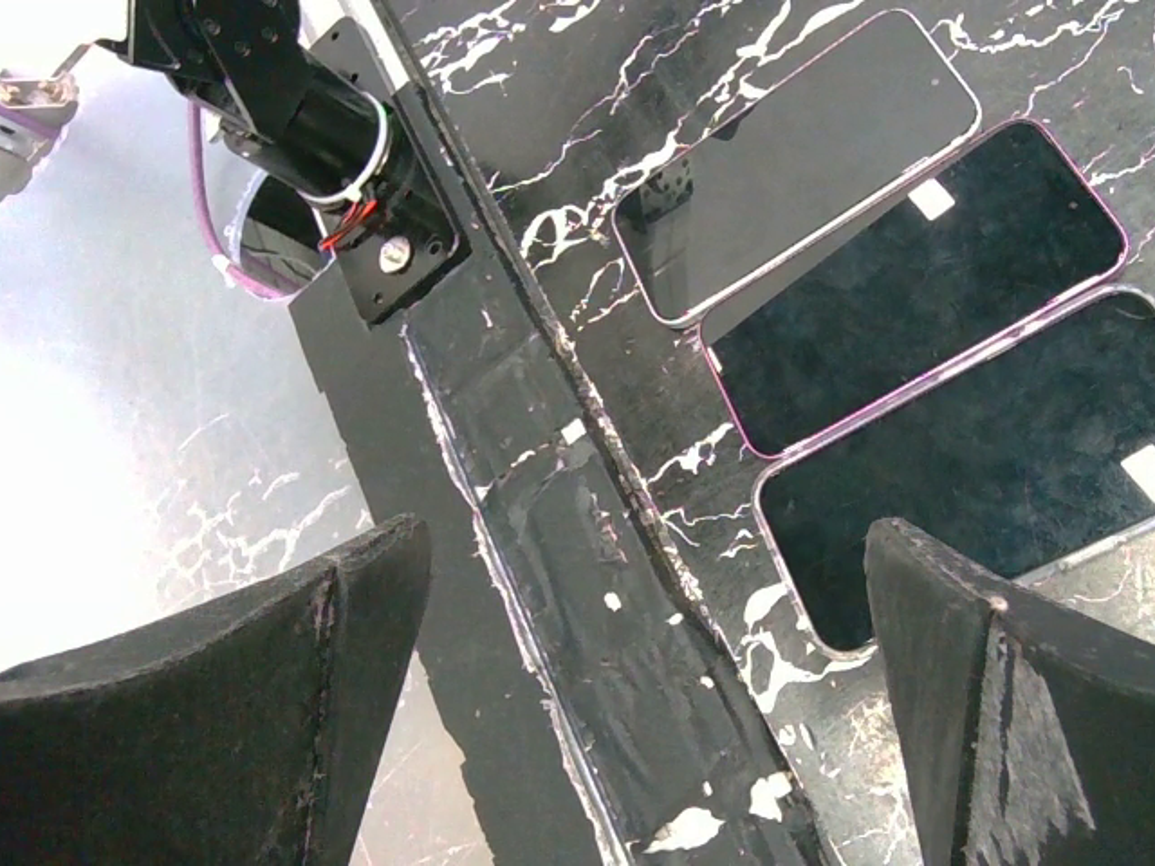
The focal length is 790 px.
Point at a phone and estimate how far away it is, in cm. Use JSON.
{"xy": [1058, 446], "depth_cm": 25.3}
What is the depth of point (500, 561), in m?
0.34
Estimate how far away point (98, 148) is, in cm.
55.5
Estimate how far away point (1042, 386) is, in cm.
25.9
